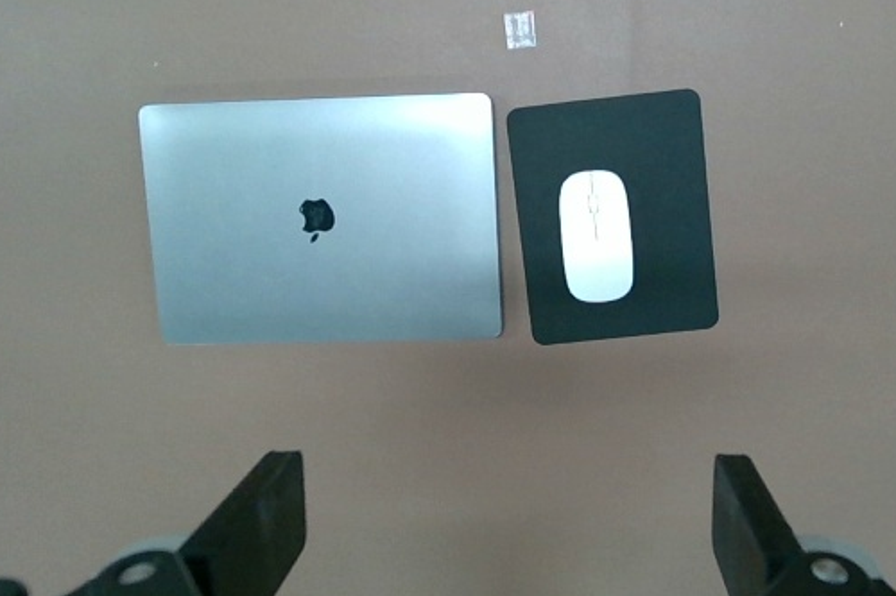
Prompt: Does the white oval mouse measure under 3.9 cm across? True or false?
Response: False.

Prompt: In the image, to move the white oval mouse to the small pale scrap, is the direction down or up?
Response: up

Prompt: which way should the white oval mouse move sideways to be horizontally centered in the image? one word please.
Response: left

